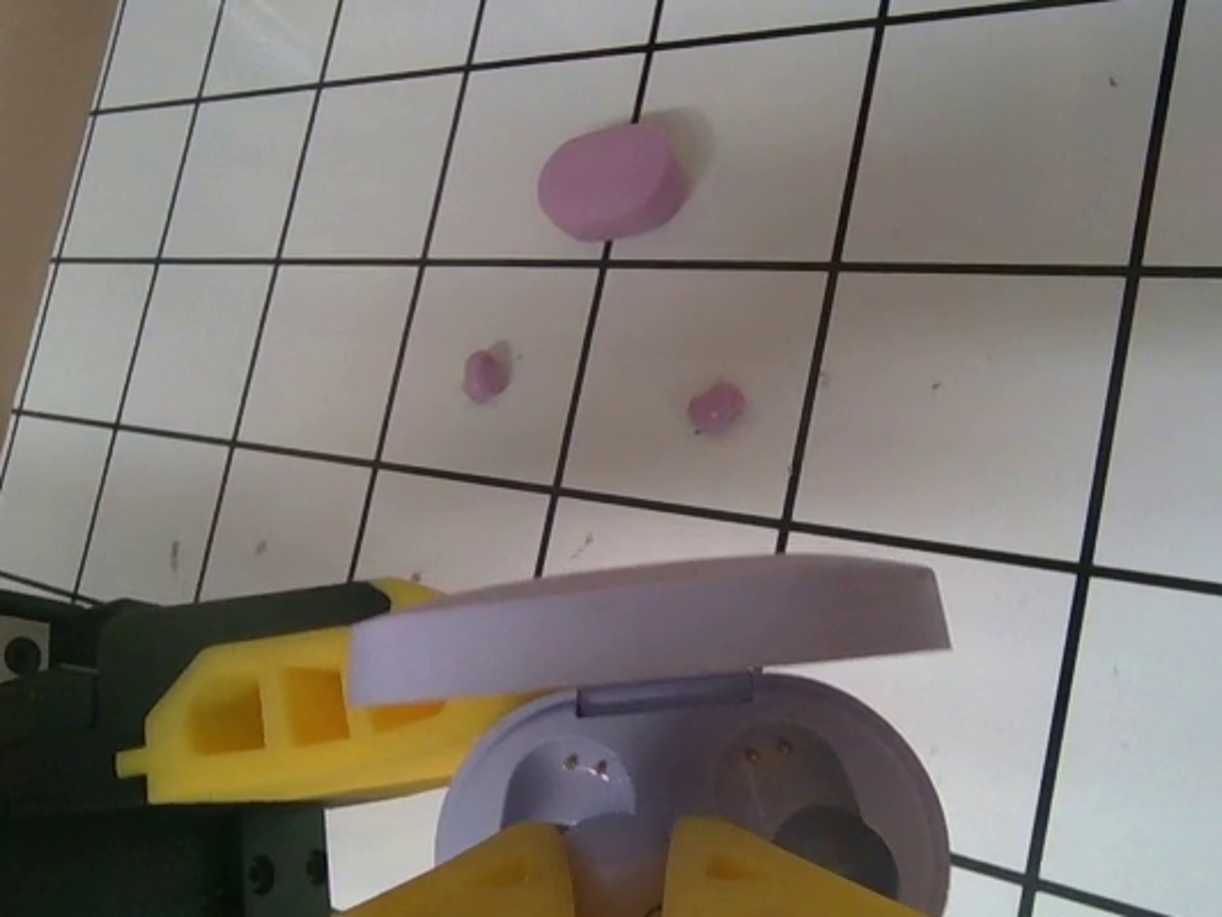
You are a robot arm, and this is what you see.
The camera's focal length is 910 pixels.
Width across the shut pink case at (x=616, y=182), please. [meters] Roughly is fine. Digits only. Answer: 0.06
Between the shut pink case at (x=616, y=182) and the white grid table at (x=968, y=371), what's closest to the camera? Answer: white grid table
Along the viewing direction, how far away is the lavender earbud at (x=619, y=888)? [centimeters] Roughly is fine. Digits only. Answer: 9
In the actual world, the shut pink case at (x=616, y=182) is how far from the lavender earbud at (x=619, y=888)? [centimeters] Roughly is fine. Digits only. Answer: 33
